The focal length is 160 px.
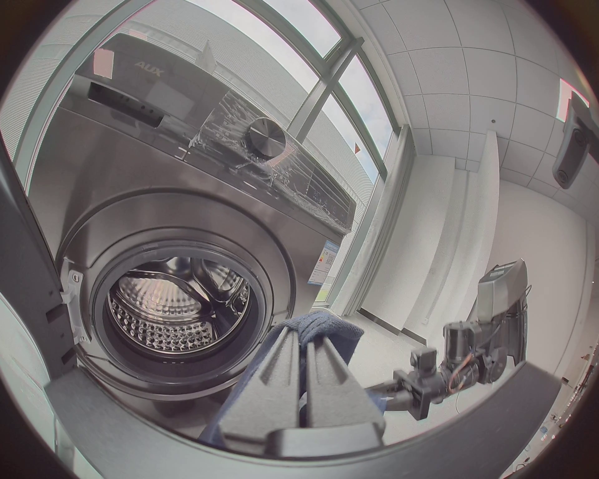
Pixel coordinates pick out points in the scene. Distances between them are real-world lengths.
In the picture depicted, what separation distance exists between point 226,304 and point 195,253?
0.467 metres

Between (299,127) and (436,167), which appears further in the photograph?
(436,167)

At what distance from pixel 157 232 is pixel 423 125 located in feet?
9.530

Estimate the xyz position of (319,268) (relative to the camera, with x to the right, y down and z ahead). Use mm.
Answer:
(49, 71, 384)

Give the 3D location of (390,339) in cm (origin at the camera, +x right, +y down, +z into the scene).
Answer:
(111.6, 122.4, 162.4)

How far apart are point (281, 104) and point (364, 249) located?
5.458 ft

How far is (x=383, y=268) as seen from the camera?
2.159 m

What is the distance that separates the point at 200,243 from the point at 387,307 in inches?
95.38

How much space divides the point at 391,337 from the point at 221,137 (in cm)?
239.4

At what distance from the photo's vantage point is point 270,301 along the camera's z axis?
32.4 centimetres

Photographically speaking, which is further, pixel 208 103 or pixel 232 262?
pixel 232 262

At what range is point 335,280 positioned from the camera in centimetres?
208.1

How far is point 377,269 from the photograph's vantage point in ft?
7.057

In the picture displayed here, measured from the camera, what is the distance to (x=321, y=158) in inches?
49.22

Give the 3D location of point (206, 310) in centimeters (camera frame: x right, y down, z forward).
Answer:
(-34.6, 26.6, 52.4)

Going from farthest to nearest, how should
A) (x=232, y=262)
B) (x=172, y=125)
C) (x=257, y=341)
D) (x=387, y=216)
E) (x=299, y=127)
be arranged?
(x=387, y=216)
(x=299, y=127)
(x=257, y=341)
(x=232, y=262)
(x=172, y=125)

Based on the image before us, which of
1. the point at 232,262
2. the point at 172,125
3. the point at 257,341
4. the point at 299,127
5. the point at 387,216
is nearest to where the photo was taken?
the point at 172,125

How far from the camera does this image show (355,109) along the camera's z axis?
1.231m

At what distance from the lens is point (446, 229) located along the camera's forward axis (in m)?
1.812

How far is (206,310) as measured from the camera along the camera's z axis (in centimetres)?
52.7

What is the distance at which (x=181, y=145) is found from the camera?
146 mm

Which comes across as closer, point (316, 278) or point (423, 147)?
point (316, 278)

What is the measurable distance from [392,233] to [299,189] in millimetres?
2336
